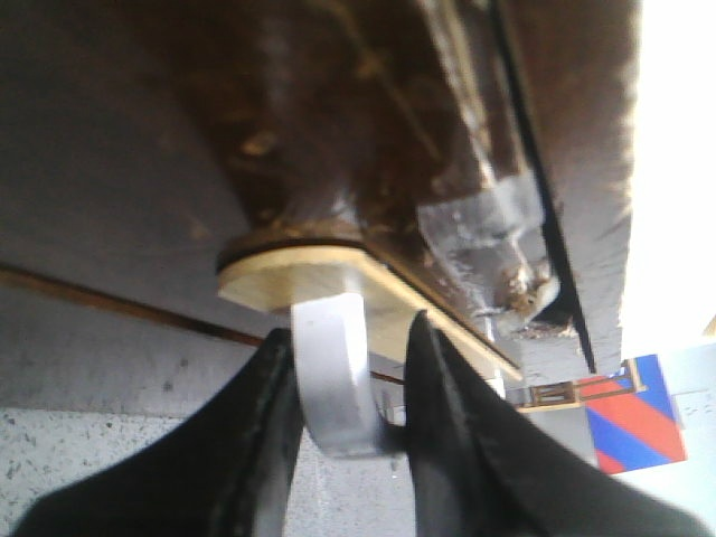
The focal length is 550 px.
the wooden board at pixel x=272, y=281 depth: 0.10 m.
